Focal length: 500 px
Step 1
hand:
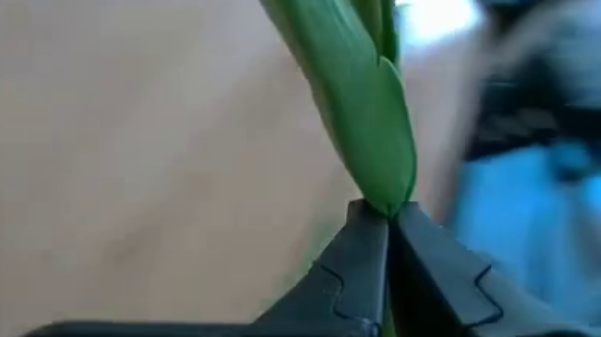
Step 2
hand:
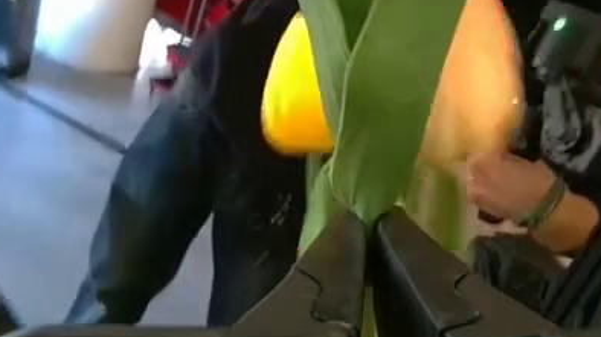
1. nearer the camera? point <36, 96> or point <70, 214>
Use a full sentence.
Of point <36, 96> and point <70, 214>, the lower depth value goes to point <70, 214>.
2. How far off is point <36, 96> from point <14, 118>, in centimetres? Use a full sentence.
Point <14, 118> and point <36, 96> are 37.8 cm apart.
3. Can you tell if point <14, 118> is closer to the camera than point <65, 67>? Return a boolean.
True
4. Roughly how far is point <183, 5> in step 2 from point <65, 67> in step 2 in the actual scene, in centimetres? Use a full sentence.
A straight line from point <183, 5> in step 2 to point <65, 67> in step 2 would be 99.6 cm long.
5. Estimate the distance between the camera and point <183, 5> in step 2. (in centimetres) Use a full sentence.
The distance between the lens and point <183, 5> in step 2 is 379.0 cm.
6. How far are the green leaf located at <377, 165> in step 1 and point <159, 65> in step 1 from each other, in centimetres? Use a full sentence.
Measured point to point, the green leaf located at <377, 165> in step 1 and point <159, 65> in step 1 are 25.2 cm apart.
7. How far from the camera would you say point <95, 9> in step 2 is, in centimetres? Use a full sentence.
The depth of point <95, 9> in step 2 is 349.1 cm.
